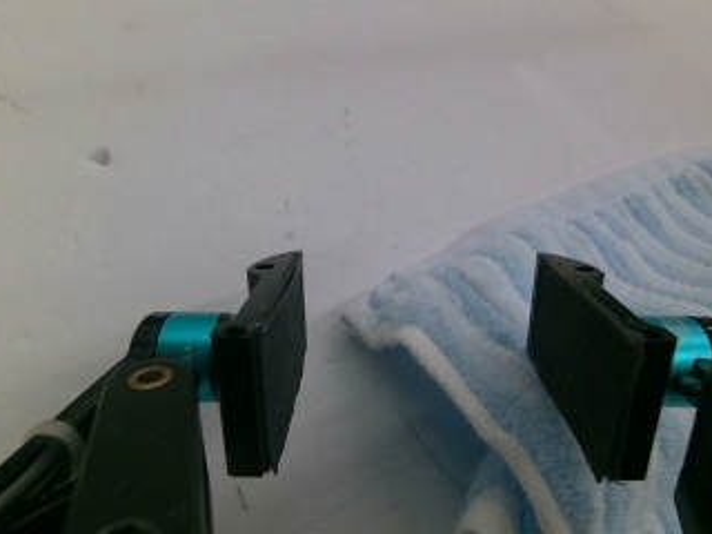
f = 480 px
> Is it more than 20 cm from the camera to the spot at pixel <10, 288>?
no
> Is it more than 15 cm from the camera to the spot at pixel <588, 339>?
no
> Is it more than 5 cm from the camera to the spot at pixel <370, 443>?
yes
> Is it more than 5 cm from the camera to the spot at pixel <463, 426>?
yes
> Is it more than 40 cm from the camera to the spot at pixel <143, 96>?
no
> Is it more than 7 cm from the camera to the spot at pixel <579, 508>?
yes
